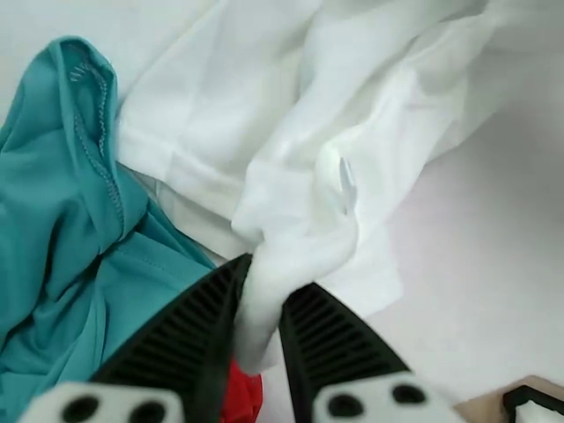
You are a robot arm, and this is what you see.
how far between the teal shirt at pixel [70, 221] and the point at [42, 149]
Estimated: 3.9 cm.
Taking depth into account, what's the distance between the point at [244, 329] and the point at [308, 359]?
They're about 3.3 cm apart.
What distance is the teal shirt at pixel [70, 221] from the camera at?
It's roughly 19.1 cm from the lens.
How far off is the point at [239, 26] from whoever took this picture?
About 18.8 cm from the camera.
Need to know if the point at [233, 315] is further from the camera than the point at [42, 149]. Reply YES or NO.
NO
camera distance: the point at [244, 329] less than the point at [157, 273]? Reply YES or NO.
YES
